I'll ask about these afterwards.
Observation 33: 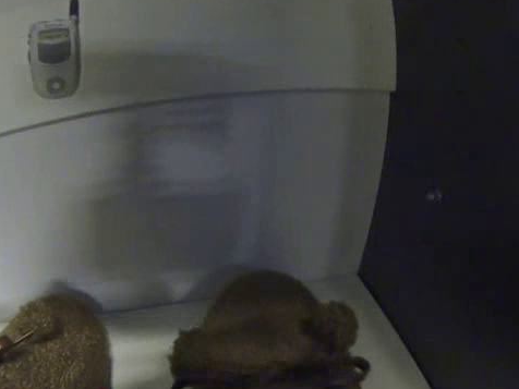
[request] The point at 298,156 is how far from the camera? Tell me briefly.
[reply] Its depth is about 20.9 centimeters.
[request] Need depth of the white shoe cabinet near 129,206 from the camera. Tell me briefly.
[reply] That's 19.4 centimeters.
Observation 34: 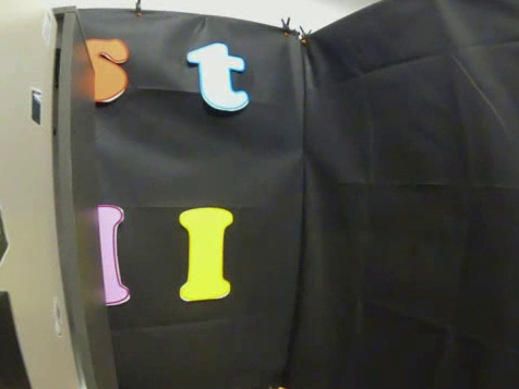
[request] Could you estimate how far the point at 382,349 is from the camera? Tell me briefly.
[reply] The camera is 87.5 centimeters from the point at 382,349.
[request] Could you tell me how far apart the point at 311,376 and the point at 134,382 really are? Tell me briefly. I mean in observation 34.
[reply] ~59.9 centimeters
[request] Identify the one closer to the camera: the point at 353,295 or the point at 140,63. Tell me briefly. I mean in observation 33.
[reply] The point at 140,63 is in front.
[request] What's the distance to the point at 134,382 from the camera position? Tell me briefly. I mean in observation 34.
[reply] Approximately 93.6 centimeters.
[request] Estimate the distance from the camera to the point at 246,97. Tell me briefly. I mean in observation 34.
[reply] Around 111.3 centimeters.
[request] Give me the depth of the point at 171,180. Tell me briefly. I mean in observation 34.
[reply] Estimated at 101.2 centimeters.
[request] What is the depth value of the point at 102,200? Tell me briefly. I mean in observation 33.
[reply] I'd say 18.7 centimeters.
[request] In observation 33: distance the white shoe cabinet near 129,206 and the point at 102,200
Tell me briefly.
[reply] 1.6 centimeters or so.
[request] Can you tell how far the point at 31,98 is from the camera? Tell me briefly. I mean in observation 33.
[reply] I'd say 14.7 centimeters.
